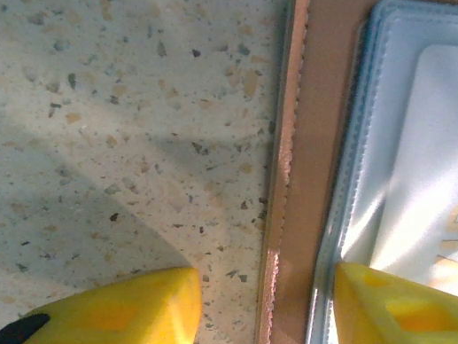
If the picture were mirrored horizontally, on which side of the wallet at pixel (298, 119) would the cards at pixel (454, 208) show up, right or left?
Left
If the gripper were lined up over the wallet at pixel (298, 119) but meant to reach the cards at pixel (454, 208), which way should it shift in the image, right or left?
Right
